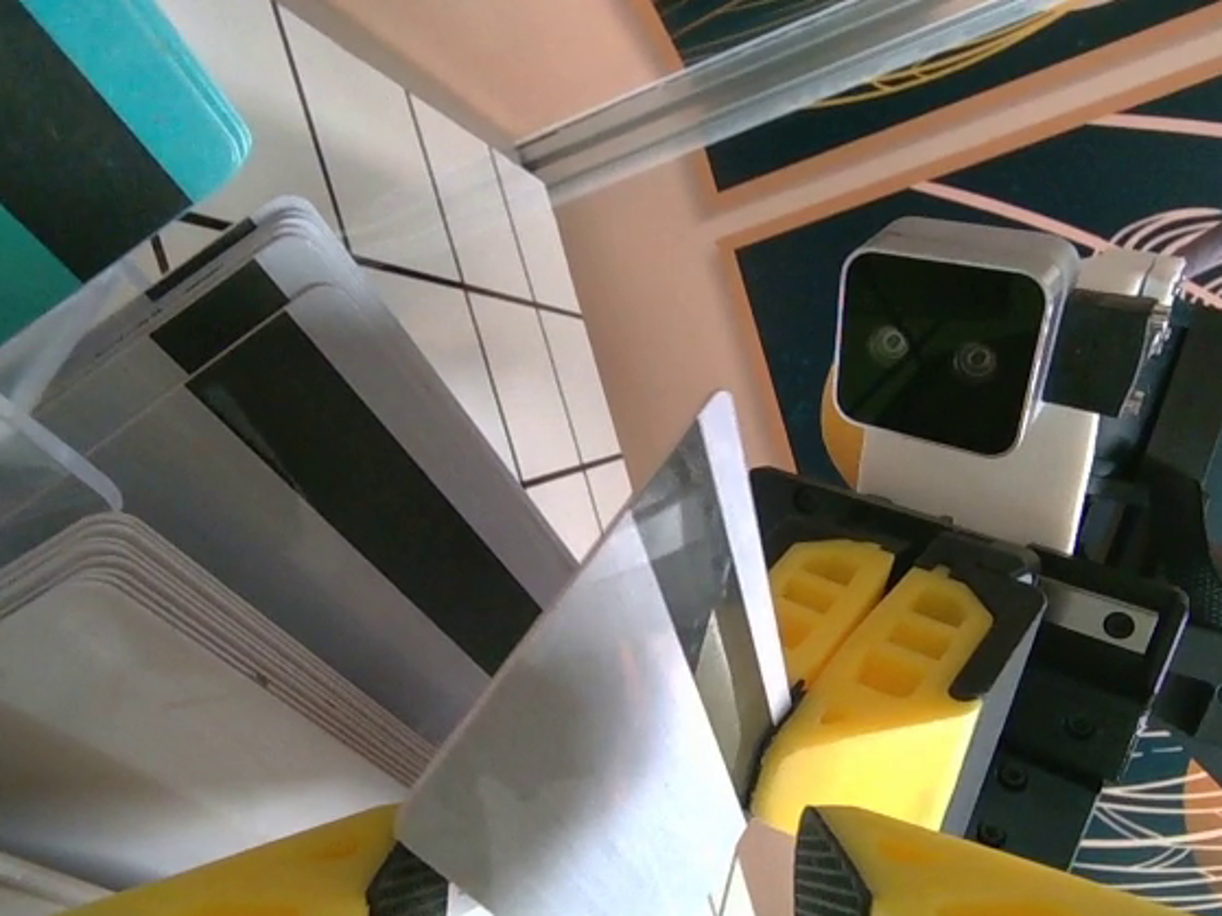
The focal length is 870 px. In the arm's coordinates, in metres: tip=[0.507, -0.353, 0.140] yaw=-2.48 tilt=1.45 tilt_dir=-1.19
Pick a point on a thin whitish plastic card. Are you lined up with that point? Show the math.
Thin whitish plastic card: at (571, 766)
Going straight down, the gripper lands at: (585, 851)
Gap right in the picture ≈ -0.012 m
Gap up in the picture ≈ 0.004 m
Picture right, in the arm's axes = (cos(yaw), sin(yaw)) = (cos(-2.48), sin(-2.48)) = (-0.789, -0.614)
Picture up, in the arm's axes = (-sin(yaw), cos(yaw)) = (0.614, -0.789)
Move = gap right × picture right + gap up × picture up = -0.012 × (-0.789, -0.614) + 0.004 × (0.614, -0.789) = (0.012, 0.004) m
Target = tip + move = (0.507, -0.353) + (0.012, 0.004) = (0.519, -0.349) m
Distance to move = √(0.012² + 0.004²) = 0.013 m
Lined up (within 0.02 m)? 0.013 < 0.02, so yes
